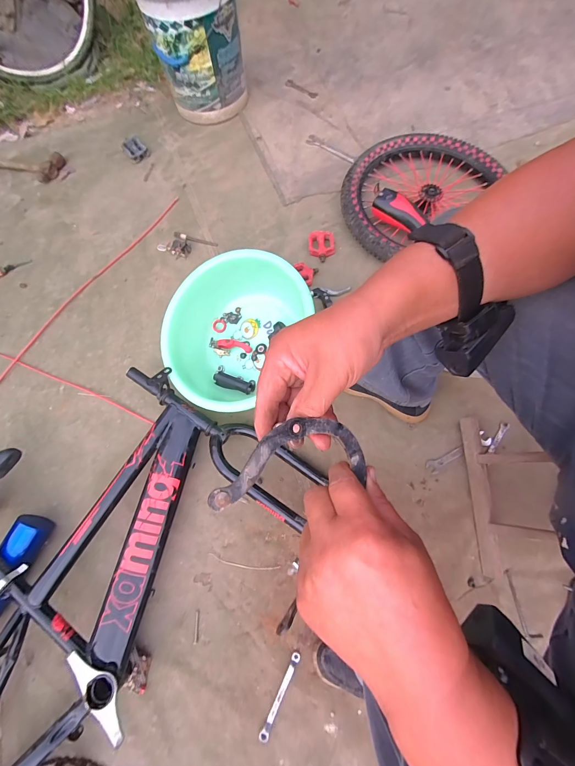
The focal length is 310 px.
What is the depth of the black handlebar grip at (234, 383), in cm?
76.4
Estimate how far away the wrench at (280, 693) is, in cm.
57.5
